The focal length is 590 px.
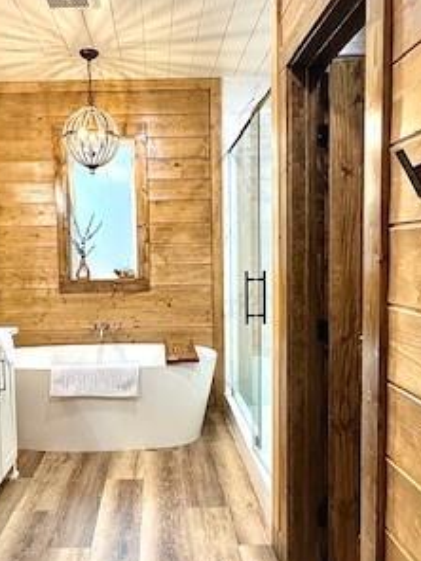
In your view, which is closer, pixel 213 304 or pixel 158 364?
pixel 158 364

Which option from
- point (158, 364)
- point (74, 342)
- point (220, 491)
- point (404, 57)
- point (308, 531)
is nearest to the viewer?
point (404, 57)

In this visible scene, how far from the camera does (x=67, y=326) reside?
4.78m

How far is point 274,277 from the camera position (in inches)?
102

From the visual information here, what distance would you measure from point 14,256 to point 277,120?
3.04m

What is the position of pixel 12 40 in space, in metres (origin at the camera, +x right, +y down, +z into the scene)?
(-1.27, -1.53, 3.66)

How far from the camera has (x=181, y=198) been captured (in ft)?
15.8

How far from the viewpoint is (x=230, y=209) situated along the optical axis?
15.6ft

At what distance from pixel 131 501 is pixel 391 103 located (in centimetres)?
254

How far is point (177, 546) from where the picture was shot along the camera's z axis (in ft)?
8.71

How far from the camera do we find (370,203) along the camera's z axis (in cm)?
140

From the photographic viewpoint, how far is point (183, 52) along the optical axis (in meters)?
4.03

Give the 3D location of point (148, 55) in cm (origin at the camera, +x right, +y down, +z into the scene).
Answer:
(-44, -156, 409)

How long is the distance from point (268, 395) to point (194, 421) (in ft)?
3.14

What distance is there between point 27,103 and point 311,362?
3.49 meters

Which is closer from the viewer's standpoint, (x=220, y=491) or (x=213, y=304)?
(x=220, y=491)

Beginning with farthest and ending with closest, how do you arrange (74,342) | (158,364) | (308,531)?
(74,342) → (158,364) → (308,531)

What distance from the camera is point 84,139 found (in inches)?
167

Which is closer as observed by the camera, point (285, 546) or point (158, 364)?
point (285, 546)

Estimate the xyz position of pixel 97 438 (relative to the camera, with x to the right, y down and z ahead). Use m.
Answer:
(-0.76, 1.06, 3.87)

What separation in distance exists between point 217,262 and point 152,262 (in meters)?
0.53

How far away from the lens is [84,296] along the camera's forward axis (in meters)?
4.79

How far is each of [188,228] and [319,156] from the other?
263 cm
